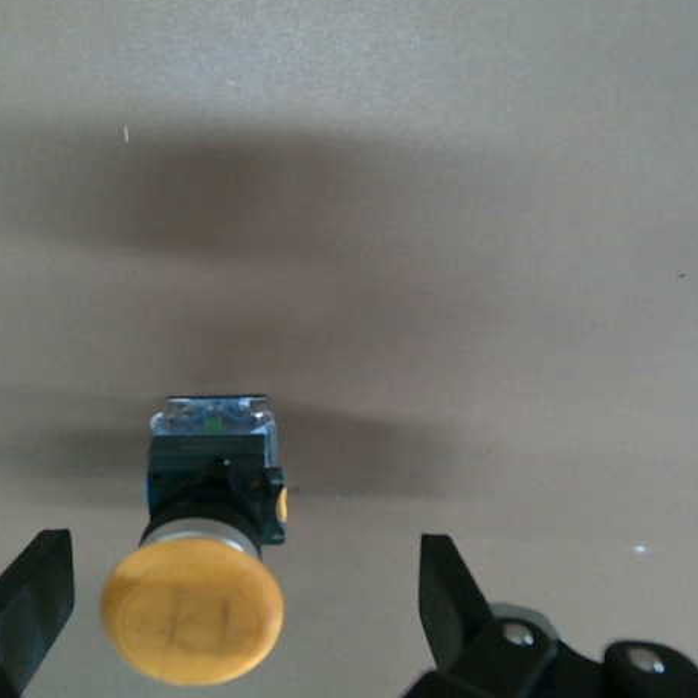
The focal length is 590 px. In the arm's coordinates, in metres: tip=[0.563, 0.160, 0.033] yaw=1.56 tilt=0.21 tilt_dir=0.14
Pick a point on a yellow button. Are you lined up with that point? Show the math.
Yellow button: pixel (193, 614)
Going straight down, the gripper lands at: (252, 548)
Offset right in the picture ~ -0.011 m
Offset up in the picture ~ 0.015 m (as if seen from straight overhead; perspective puts the point's pixel below the landing spot)
Picture right, in the arm's axes = (cos(yaw), sin(yaw)) = (cos(1.56), sin(1.56)) = (0.011, 1.000)
Picture up, in the arm's axes = (-sin(yaw), cos(yaw)) = (-1.000, 0.011)
Move = offset right * picture right + offset up * picture up = -0.011 * (0.011, 1.000) + 0.015 * (-1.000, 0.011) = (-0.015, -0.011) m
Goal = tip + move = (0.563, 0.160) + (-0.015, -0.011) = (0.548, 0.149) m
Length of the move = sqrt((-0.015)**2 + (-0.011)**2) = 0.019 m
Lined up (within 0.02 m)? 0.019 < 0.02, so yes
